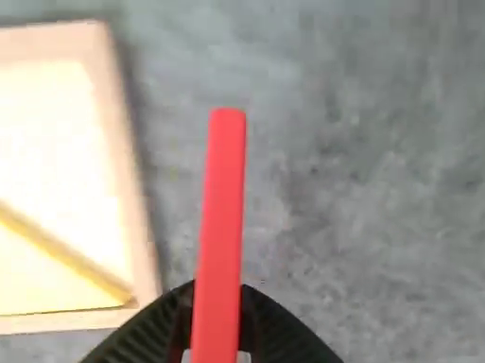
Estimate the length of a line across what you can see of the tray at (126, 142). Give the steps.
True size ≈ 12.2 cm
Edges: (27, 27), (49, 329)
Size in the image = √((49 - 27)² + (329 - 27)²) = 303 px
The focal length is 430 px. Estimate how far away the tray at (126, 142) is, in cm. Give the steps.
Distance from the camera = focal length × true size / size in the image = 430 × 12.2 / 303 = 17.3 cm
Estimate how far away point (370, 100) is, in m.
0.161
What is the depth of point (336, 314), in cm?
19.6
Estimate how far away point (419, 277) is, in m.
0.187
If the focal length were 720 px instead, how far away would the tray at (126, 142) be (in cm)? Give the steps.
Distance from the camera = focal length × true size / size in the image = 720 × 12.2 / 303 = 29.0 cm
